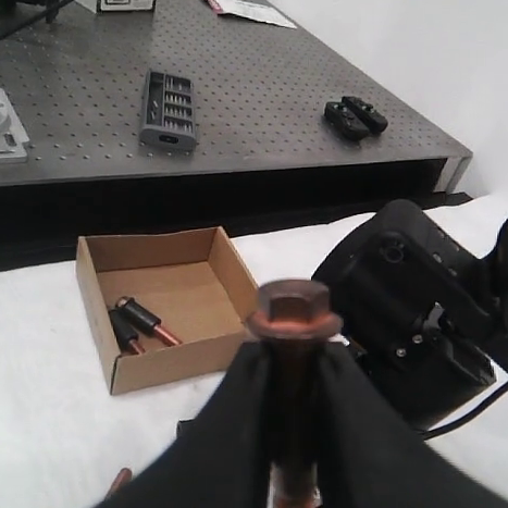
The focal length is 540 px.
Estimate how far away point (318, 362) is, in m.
0.104
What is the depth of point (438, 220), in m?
0.848
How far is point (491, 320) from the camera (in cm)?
27.4
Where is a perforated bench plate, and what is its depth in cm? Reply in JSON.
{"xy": [264, 85], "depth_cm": 96.5}
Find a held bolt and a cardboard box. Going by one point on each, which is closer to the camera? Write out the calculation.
Held bolt: at (293, 324), depth ≈ 10.7 cm
Cardboard box: at (177, 366), depth ≈ 46.0 cm
Comparison: 10.7 < 46.0
Closer: held bolt
